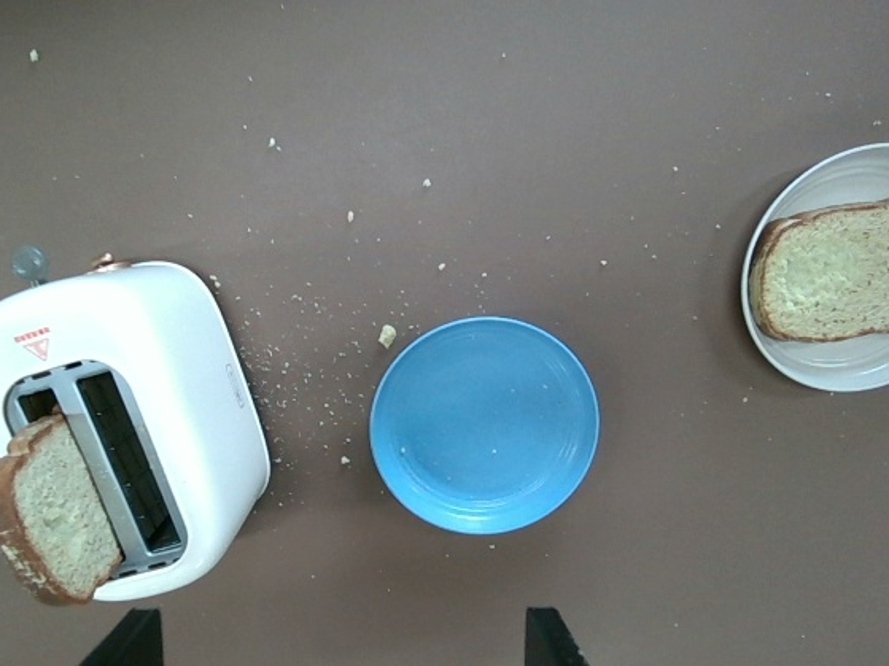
(1) Measuring sideways from the bread slice seen at (53, 533), which edge of the frame, right or left, could a ruler reach only in the longest distance?
Solution: Right.
(2) Which half of the photo should I crop off to remove the toaster seen at (120, 345), left or right?
Solution: Left.
(3) If y grows downward from the top of the photo, does the bread slice seen at (53, 533) have a smaller y than the toaster seen at (120, 345)?
Solution: No.
